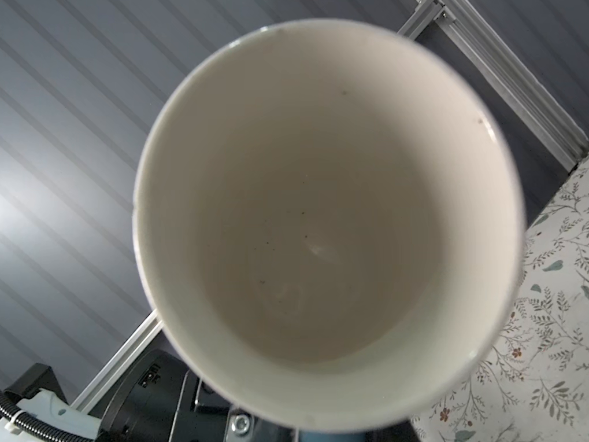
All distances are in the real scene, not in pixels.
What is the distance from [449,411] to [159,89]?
25.34 inches

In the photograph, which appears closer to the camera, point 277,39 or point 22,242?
point 277,39

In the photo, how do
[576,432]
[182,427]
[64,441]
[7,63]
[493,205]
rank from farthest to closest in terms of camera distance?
[7,63] → [576,432] → [64,441] → [182,427] → [493,205]

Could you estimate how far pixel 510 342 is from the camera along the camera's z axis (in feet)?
1.661

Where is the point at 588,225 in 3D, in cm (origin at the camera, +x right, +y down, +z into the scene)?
(42.2, 0.6, 51.4)

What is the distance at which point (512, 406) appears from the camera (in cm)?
44.2

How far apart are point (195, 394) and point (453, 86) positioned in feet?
0.519

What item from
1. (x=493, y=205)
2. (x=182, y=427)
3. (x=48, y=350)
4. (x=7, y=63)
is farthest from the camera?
(x=48, y=350)

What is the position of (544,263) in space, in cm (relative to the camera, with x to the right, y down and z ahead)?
(37.3, 5.9, 54.4)

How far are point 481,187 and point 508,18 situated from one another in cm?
67.9

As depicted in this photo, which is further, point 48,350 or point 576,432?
point 48,350

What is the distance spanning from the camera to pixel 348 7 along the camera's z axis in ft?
2.158

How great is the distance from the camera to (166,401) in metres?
0.240

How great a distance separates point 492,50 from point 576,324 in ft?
1.502

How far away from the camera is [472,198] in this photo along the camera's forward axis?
2.91 inches

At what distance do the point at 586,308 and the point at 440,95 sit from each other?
50.1cm

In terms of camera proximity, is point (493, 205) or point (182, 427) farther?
point (182, 427)

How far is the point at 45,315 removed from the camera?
2.351 feet

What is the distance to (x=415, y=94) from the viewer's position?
0.244ft

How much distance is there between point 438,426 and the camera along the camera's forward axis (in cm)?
52.3

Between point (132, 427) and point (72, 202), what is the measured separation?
55.5 centimetres

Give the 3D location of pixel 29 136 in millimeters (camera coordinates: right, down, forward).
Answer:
(-427, -132, 679)

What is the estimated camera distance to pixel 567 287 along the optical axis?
0.479 meters
